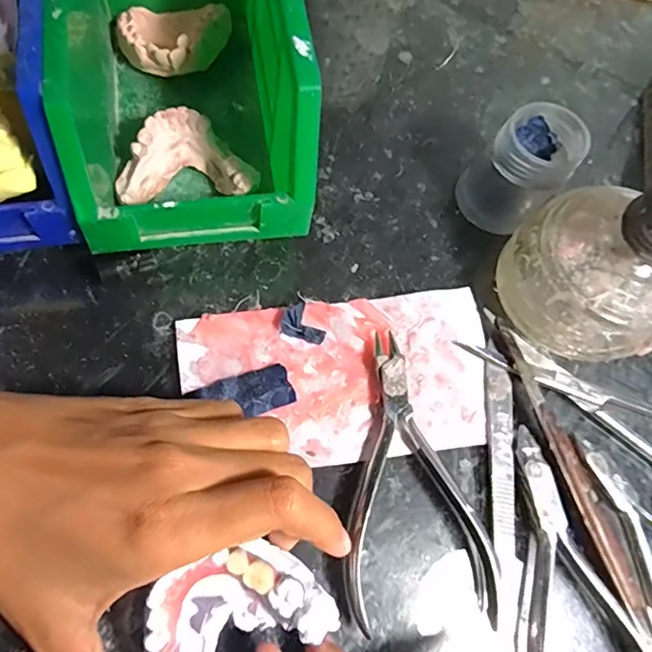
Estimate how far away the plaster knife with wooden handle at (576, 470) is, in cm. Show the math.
Edges: (500, 319), (637, 618)
Actual span parallel to the image plane ≈ 14.4 cm
Apparent span = √((637 - 500)² + (618 - 319)²) = 329 px
Focal length ≈ 500 px
Depth = focal length × actual span / apparent span = 500 × 14.4 / 329 = 21.9 cm
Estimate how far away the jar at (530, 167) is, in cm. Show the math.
Edges: (571, 110), (473, 225)
Actual span parallel to the image plane ≈ 7.5 cm
Apparent span = √((571 - 473)² + (225 - 110)²) = 151 px
Depth = focal length × actual span / apparent span = 500 × 7.5 / 151 = 24.8 cm
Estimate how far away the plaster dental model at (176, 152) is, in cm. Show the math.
Edges: (115, 187), (258, 173)
Actual span parallel to the image plane ≈ 7.3 cm
Apparent span = √((258 - 115)² + (187 - 173)²) = 144 px
Depth = focal length × actual span / apparent span = 500 × 7.3 / 144 = 25.3 cm
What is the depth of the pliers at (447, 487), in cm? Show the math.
Edges: (372, 344), (370, 638)
Actual span parallel to the image plane ≈ 12.6 cm
Apparent span = √((372 - 370)² + (638 - 344)²) = 294 px
Depth = focal length × actual span / apparent span = 500 × 12.6 / 294 = 21.4 cm
